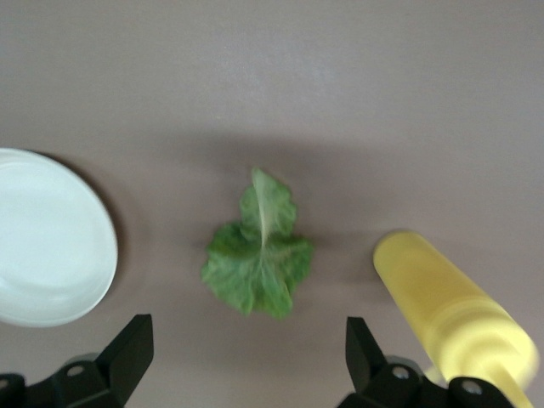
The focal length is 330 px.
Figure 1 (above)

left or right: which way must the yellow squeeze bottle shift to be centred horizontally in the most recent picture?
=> left
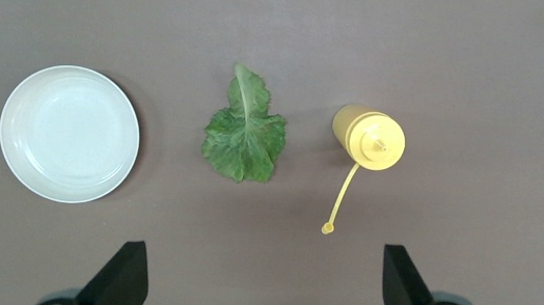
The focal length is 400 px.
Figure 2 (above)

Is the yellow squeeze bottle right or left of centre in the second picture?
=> right
